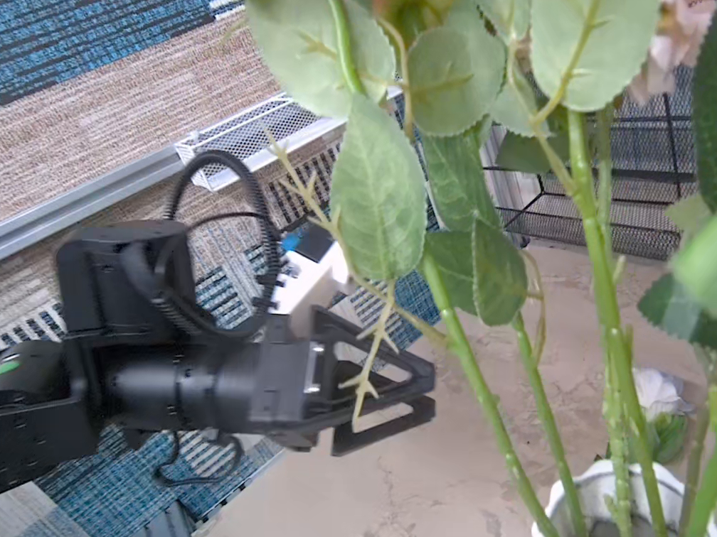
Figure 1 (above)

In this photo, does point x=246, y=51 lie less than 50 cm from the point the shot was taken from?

No.

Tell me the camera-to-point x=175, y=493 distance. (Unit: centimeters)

71 cm.

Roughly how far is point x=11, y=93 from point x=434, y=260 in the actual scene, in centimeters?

59 cm.

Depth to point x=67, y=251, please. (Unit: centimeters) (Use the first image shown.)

29 cm.

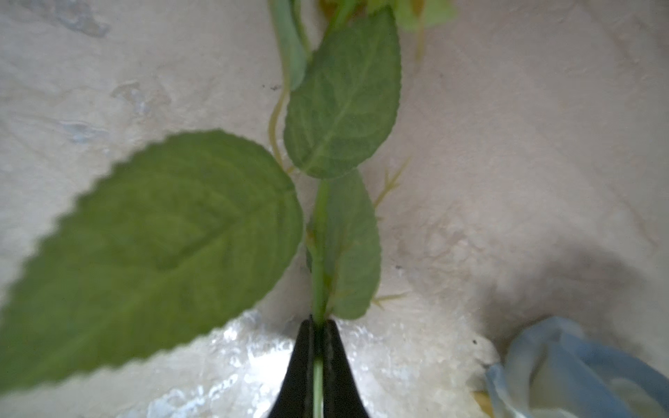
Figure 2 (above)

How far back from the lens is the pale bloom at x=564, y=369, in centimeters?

8 cm.

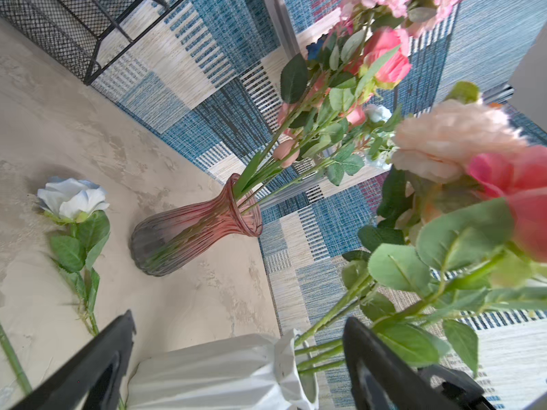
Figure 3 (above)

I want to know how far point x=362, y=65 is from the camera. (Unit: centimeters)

31 cm.

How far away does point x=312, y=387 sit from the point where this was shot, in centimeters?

27 cm.

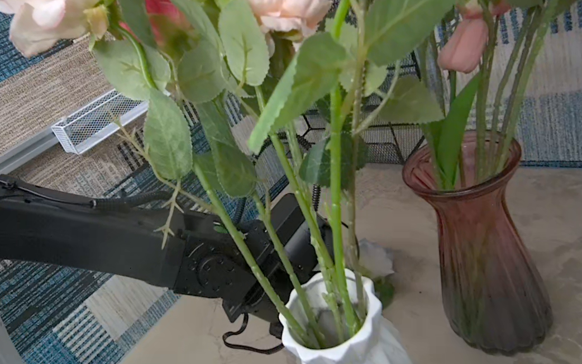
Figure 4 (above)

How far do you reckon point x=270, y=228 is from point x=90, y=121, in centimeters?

52 cm.

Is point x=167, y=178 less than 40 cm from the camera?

Yes.

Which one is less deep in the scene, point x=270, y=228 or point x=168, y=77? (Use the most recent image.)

Point x=168, y=77.

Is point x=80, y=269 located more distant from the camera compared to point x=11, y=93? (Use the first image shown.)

No.

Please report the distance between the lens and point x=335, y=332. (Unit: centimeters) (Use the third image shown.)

82 cm.

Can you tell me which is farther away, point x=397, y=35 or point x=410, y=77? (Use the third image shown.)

Point x=410, y=77.

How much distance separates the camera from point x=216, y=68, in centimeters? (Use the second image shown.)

8 cm.

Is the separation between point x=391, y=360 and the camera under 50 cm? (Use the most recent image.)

Yes.

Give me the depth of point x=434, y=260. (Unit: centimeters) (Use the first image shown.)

16 cm.

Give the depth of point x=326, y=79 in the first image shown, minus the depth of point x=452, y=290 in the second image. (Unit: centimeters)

6 cm.

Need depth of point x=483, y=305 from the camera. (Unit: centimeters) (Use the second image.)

10 cm.

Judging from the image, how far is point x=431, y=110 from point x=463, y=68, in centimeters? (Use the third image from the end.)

2 cm.

